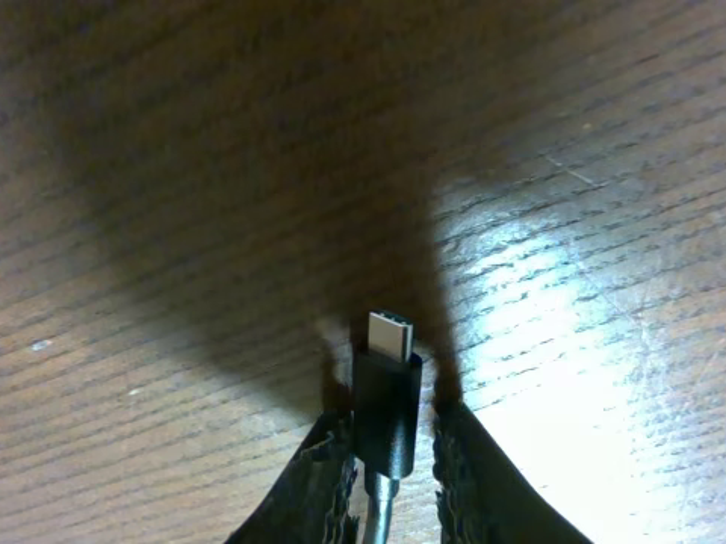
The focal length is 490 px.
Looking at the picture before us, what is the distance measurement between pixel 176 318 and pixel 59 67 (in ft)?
0.129

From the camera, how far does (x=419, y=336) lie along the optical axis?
8.3cm

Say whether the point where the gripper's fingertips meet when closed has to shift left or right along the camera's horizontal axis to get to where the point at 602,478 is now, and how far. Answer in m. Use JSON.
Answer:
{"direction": "right", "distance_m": 0.047}

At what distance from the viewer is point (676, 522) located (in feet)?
0.356

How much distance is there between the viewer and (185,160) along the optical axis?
2.68 inches

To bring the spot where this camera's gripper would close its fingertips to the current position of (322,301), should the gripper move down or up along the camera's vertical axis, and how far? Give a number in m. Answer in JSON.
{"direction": "up", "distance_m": 0.030}

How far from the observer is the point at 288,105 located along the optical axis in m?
0.064

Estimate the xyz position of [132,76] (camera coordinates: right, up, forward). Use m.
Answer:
(-0.029, 0.025, 0.063)

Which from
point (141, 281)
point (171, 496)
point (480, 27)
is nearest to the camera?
point (480, 27)

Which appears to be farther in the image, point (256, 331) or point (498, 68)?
point (256, 331)

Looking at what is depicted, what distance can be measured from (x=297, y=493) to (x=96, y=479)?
0.061m

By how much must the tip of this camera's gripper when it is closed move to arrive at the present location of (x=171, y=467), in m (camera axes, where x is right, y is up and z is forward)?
(-0.043, -0.006, 0.007)

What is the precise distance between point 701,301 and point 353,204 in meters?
0.059

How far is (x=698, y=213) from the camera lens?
7.0 cm

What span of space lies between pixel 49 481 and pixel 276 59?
0.328ft

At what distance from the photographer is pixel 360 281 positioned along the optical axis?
0.254 ft

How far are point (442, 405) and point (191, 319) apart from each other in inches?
1.86

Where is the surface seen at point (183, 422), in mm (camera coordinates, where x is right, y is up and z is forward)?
(-34, -29, 95)

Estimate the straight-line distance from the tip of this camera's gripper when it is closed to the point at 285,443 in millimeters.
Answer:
19

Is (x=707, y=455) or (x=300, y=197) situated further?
(x=707, y=455)

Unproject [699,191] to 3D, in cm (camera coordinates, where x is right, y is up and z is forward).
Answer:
(4.8, 1.2, 6.8)

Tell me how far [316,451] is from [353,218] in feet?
0.125

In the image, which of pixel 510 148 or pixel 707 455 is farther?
pixel 707 455

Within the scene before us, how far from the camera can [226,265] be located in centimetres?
7.6

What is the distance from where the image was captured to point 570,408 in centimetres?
9.1

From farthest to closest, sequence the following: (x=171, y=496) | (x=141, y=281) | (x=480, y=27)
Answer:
(x=171, y=496)
(x=141, y=281)
(x=480, y=27)

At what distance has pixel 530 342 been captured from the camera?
8.3 centimetres
